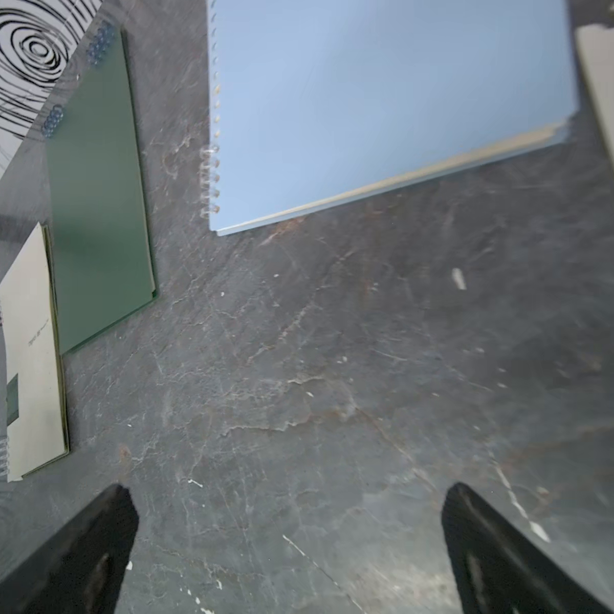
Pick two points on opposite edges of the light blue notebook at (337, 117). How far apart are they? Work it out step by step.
Physical size ~ 19.7 cm
Edges: (210, 117), (569, 117)
Size in pixels = 569 - 210 = 359 px
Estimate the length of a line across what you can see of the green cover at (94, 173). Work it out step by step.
Physical size ~ 26.6 cm
Edges: (85, 74), (108, 327)
Size in pixels = sqrt((108 - 85)**2 + (327 - 74)**2) = 254 px
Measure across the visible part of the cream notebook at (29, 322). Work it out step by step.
Physical size ~ 26.5 cm
Edges: (25, 241), (38, 467)
Size in pixels = sqrt((38 - 25)**2 + (467 - 241)**2) = 226 px
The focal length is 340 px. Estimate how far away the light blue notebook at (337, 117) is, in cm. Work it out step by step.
Distance from the camera = focal length * physical size / size in pixels = 340 * 19.7 / 359 = 18.7 cm
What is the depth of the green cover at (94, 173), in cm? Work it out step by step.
Distance from the camera = focal length * physical size / size in pixels = 340 * 26.6 / 254 = 35.6 cm
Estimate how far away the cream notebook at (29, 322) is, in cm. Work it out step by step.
Distance from the camera = focal length * physical size / size in pixels = 340 * 26.5 / 226 = 39.9 cm
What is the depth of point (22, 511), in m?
0.438
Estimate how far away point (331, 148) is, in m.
0.182
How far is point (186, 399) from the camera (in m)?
0.246
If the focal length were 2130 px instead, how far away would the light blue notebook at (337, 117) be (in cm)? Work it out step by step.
Distance from the camera = focal length * physical size / size in pixels = 2130 * 19.7 / 359 = 116.9 cm
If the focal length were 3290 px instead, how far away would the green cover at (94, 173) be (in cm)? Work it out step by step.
Distance from the camera = focal length * physical size / size in pixels = 3290 * 26.6 / 254 = 344.5 cm
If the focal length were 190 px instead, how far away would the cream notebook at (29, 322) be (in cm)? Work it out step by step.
Distance from the camera = focal length * physical size / size in pixels = 190 * 26.5 / 226 = 22.3 cm
